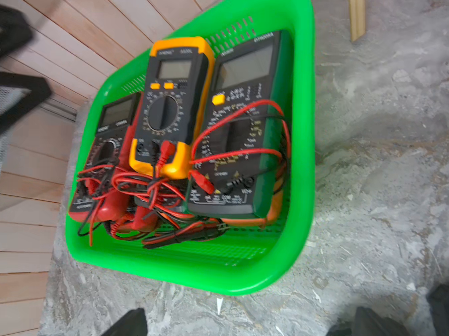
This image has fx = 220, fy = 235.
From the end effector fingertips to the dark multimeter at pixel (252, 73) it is 0.196 m.
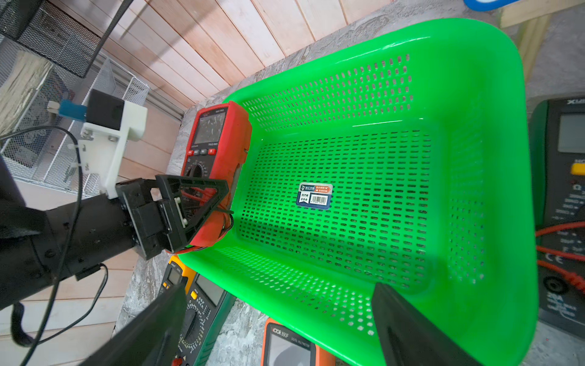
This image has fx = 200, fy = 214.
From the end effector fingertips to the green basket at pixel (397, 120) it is 0.260 m.
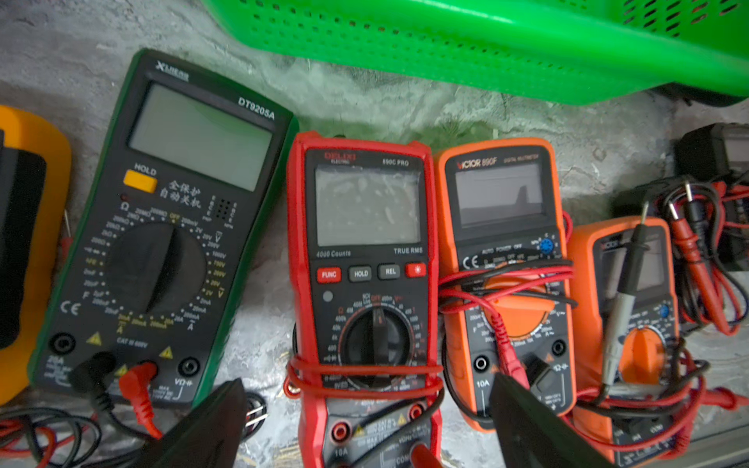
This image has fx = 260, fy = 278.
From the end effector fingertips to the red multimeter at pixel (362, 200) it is 0.078 m.
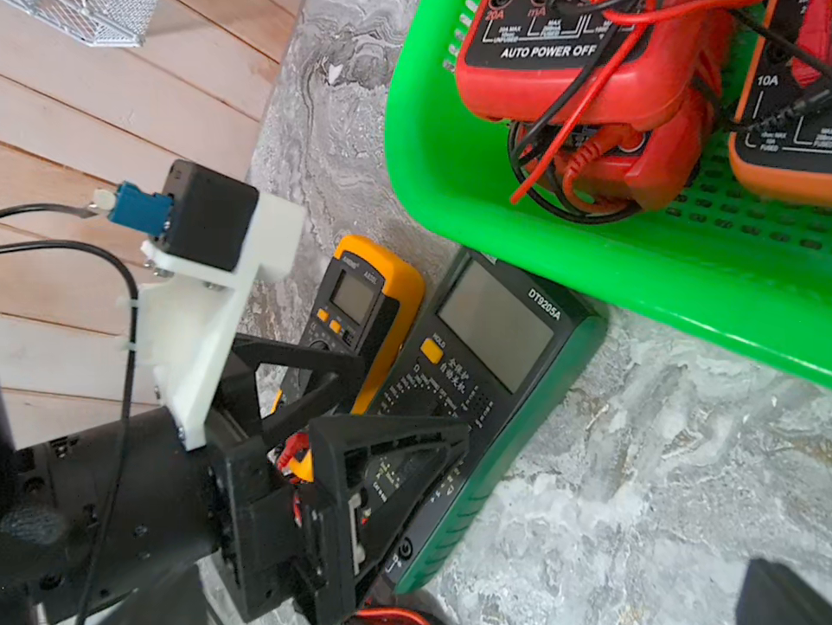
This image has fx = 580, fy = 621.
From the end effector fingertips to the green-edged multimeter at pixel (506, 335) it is 0.191 m.
